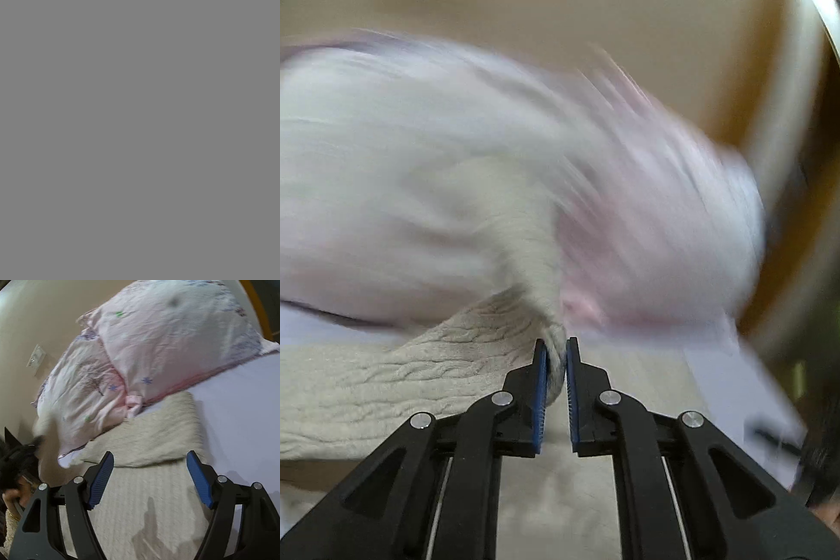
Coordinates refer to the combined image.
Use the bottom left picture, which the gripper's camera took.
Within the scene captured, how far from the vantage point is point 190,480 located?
0.518ft

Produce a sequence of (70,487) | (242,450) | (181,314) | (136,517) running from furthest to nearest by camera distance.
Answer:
(181,314), (136,517), (242,450), (70,487)

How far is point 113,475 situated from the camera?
26.4 cm

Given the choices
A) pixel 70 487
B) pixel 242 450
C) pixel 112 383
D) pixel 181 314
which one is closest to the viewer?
pixel 70 487

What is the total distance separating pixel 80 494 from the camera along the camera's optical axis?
0.213ft

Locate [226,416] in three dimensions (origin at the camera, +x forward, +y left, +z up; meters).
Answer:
(0.189, -0.144, 0.006)

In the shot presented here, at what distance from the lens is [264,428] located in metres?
0.126

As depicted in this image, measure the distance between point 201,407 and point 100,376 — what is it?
30.1cm

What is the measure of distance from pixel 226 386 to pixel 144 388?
20.2cm

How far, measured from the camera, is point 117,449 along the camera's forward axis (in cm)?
31.9

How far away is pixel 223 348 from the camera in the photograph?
22.6cm

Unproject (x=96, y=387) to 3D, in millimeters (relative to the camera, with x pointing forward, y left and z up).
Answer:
(388, 136, 99)

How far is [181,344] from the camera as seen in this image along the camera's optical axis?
0.245 m

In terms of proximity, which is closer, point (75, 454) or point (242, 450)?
point (242, 450)

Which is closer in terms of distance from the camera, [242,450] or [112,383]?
[242,450]

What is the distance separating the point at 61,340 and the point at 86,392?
30.7 centimetres

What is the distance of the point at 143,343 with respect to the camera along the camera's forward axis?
0.881ft

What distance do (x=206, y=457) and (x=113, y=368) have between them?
355mm

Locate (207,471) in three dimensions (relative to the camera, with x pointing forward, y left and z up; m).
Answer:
(0.079, -0.047, -0.037)

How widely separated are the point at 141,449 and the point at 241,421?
0.192 meters

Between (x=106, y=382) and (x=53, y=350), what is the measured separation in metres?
0.361

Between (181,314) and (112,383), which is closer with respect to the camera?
(181,314)

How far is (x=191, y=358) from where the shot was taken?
0.858 ft
